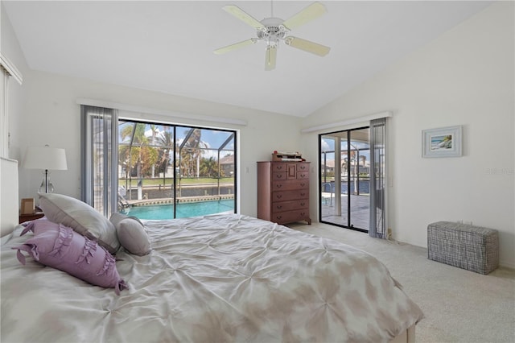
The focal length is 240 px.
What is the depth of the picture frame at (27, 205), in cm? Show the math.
Edge pixels: (27, 198), (27, 214)
Real size ~ 17.3 cm
Size in pixels = 214 - 198 = 16 px
Depth = focal length * real size / size in pixels = 240 * 17.3 / 16 = 259.5 cm
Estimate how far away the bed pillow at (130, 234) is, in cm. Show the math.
Edge pixels: (122, 214), (139, 255)
Real size ~ 28.2 cm
Size in pixels = sqrt((139 - 122)**2 + (255 - 214)**2) = 44 px
Depth = focal length * real size / size in pixels = 240 * 28.2 / 44 = 153.8 cm
